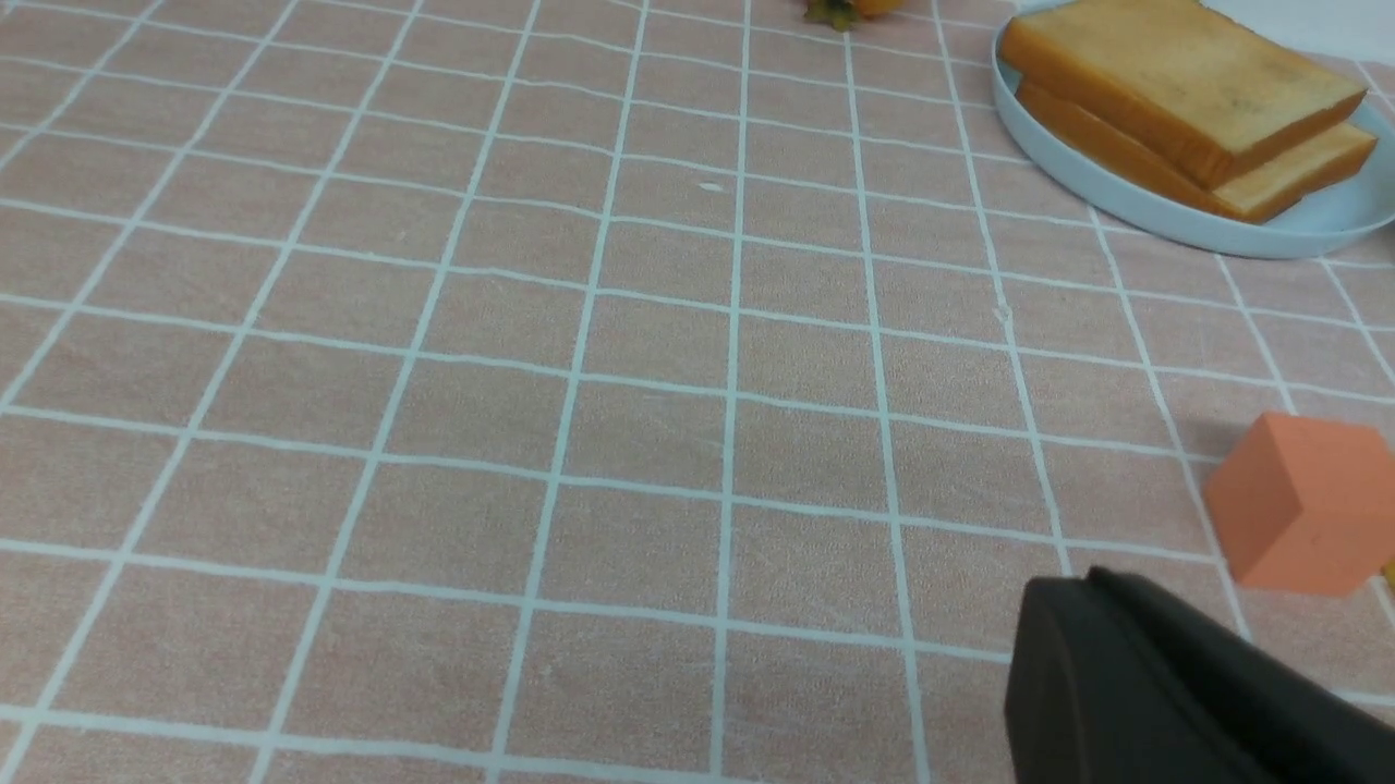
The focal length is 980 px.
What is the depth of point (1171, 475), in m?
0.310
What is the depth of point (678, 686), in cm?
23.7
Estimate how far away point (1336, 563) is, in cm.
27.4
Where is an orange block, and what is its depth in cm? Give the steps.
Pixel: (1302, 502)
Endpoints: (1299, 417), (1299, 592)
Span in the image = 592 - 417 = 175 px
Physical span ≈ 5.0 cm
Distance = focal length · physical span / span in the image = 980 · 5.0 / 175 = 28.0 cm
